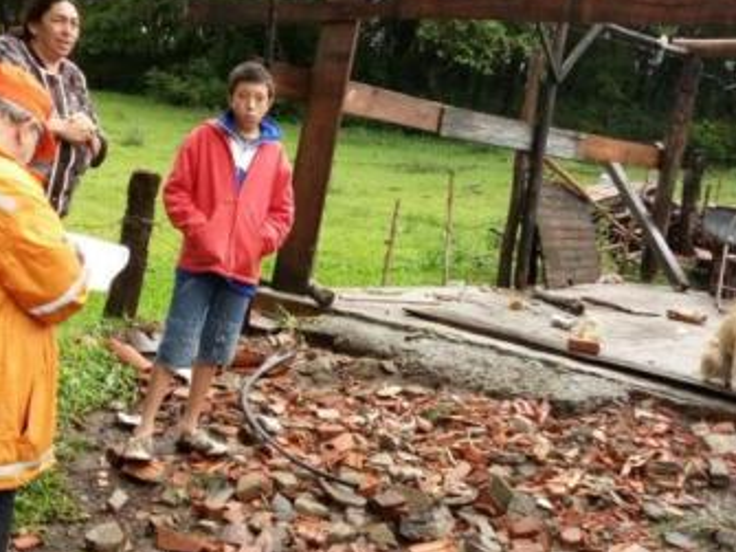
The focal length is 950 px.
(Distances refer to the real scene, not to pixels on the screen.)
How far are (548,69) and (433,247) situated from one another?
5620mm

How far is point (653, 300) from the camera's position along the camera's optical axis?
9.86 metres

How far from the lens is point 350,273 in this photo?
12158 mm

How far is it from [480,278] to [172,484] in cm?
862

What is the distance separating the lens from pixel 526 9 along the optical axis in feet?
19.8

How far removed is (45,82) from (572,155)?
654 centimetres

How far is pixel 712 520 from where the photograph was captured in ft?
14.6

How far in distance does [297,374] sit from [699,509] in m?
2.52

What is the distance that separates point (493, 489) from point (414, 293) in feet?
13.5

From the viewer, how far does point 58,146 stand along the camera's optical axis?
14.5 ft

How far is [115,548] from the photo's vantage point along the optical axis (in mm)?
3965

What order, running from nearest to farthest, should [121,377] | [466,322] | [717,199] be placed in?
[121,377]
[466,322]
[717,199]

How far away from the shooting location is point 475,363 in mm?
6072

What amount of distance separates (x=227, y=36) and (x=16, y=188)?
3796 cm

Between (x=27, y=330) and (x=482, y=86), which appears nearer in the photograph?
(x=27, y=330)

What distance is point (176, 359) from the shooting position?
15.0 feet

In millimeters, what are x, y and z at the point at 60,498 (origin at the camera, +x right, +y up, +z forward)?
(-1310, -949, 4208)

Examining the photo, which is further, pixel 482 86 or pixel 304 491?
pixel 482 86

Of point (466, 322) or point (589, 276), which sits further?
point (589, 276)

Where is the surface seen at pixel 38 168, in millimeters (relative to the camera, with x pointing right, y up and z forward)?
(-1454, 479, 4342)

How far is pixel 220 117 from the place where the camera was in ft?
15.1

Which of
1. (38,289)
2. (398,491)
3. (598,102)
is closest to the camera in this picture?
(38,289)

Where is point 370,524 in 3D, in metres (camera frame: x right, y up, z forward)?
(0.01, -1.11, 4.30)
